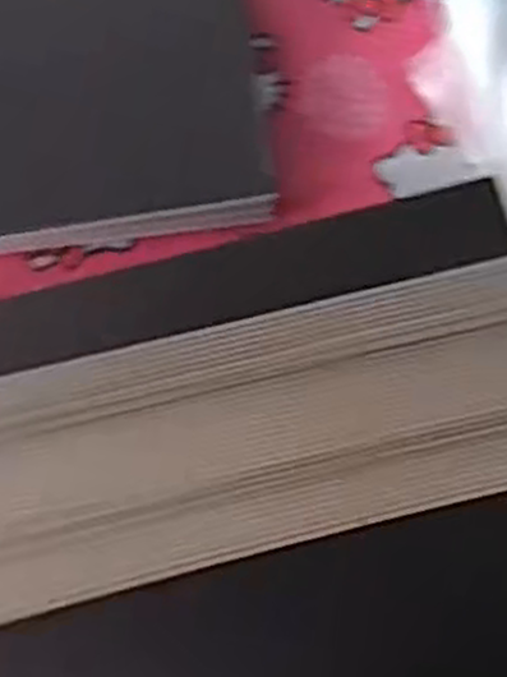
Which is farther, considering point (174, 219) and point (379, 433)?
point (174, 219)

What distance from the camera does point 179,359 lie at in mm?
246

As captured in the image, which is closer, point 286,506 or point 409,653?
point 286,506

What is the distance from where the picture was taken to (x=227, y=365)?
244mm

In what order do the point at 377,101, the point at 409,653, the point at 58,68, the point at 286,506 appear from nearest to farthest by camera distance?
the point at 286,506
the point at 409,653
the point at 377,101
the point at 58,68

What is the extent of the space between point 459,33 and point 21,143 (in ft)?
1.184

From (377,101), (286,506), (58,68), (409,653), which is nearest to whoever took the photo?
(286,506)

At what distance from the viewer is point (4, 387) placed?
0.799 feet

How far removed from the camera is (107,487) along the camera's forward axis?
240mm

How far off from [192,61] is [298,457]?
0.691 m

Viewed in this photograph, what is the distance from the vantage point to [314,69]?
0.741 m

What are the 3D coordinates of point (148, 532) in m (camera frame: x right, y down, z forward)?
(-0.024, 0.044, 0.237)

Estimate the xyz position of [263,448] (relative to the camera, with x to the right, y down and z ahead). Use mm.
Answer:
(3, 26, 239)

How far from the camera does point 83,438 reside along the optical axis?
9.50 inches

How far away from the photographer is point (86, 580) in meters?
0.236

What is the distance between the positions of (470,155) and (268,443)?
0.505m

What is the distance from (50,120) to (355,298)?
0.644m

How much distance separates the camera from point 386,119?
2.397 feet

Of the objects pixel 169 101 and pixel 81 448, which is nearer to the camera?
pixel 81 448

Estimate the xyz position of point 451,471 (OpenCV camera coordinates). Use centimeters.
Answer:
(4.7, 3.1, 23.9)

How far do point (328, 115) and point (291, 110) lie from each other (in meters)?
0.028

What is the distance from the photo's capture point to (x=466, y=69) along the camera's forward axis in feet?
2.319

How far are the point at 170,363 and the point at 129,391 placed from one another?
12mm
